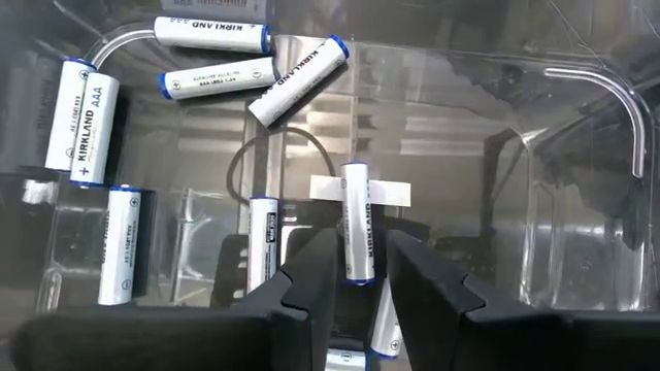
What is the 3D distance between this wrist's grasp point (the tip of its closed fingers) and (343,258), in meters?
0.02

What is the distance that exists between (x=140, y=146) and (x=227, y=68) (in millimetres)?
48

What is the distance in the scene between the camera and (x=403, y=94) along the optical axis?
13.4 cm

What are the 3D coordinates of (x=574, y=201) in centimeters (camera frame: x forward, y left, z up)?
(13.0, -9.5, -0.5)

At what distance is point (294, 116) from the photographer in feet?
0.44

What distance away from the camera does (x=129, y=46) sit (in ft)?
0.45

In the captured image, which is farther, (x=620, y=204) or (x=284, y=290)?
(x=620, y=204)

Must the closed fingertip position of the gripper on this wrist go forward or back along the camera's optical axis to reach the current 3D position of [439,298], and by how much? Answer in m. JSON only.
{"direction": "back", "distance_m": 0.045}

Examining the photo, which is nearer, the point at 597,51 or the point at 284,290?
the point at 284,290

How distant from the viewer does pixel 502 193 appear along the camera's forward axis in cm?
13.1

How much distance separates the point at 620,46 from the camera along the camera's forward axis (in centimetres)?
13.5

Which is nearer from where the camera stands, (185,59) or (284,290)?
(284,290)

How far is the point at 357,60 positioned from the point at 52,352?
128mm

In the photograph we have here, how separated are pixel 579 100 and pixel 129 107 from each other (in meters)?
0.18

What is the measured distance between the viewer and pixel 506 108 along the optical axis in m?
0.13

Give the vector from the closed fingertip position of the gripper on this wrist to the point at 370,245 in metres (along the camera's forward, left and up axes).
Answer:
(0.013, -0.004, -0.002)

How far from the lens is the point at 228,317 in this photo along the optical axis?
3.5 cm

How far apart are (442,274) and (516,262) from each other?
0.243ft

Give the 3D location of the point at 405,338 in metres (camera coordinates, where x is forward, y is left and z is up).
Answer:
(0.087, -0.019, -0.039)

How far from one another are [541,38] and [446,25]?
0.130 ft

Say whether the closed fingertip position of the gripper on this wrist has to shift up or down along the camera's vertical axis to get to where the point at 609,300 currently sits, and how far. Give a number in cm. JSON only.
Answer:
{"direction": "down", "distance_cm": 2.4}

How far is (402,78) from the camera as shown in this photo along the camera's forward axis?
0.443ft

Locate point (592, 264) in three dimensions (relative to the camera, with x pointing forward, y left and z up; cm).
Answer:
(12.8, -10.1, -2.9)

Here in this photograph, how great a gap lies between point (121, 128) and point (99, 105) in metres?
0.01

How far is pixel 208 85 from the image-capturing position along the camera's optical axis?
12.9 cm
